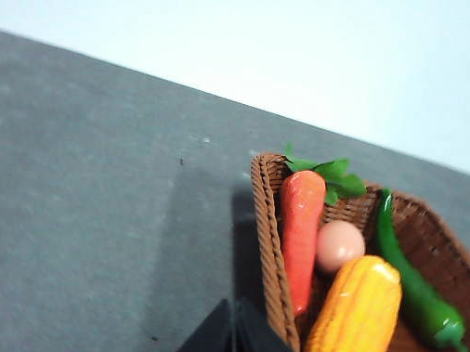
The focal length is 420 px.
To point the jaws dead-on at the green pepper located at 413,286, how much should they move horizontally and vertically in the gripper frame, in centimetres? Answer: 14.5 to the right and 10.9 down
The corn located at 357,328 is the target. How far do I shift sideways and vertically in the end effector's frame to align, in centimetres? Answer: 7.1 to the right and 8.2 down
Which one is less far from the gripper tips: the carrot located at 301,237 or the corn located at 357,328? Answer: corn
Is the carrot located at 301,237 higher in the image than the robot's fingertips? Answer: yes
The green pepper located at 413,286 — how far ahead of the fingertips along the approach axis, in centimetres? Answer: 19.6
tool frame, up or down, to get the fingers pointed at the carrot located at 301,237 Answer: down
